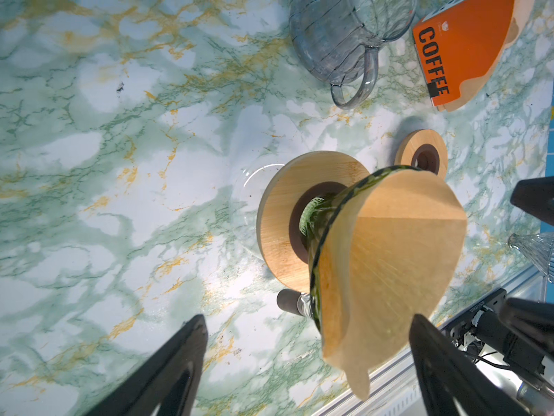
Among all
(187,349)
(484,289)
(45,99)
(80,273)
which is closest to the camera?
(187,349)

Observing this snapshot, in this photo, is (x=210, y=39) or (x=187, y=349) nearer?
(x=187, y=349)

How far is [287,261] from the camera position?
0.540 feet

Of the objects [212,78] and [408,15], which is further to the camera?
[212,78]

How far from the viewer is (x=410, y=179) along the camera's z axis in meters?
0.10

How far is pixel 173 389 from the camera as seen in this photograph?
0.284ft

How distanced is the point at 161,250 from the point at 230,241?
0.07m

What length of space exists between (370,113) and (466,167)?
240 mm

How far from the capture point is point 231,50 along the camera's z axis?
0.768ft

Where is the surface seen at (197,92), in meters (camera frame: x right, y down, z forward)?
(-0.076, -0.108, 0.235)

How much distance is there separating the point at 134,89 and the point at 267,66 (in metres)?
0.13

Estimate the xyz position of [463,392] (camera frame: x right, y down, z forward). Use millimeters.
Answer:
(51, 47, 61)

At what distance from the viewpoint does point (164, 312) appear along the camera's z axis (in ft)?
0.89

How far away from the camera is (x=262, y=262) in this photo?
29.5 cm

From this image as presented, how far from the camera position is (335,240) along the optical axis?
9.4cm

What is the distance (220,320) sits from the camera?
0.29 m

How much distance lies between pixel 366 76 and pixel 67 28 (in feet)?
0.81

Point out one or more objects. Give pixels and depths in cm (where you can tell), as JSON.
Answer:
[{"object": "tabletop", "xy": [104, 180], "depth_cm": 23.0}, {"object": "orange pack", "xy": [463, 46], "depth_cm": 24.7}, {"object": "dripper", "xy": [316, 216]}, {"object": "coffee filter", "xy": [391, 259], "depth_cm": 14.3}]
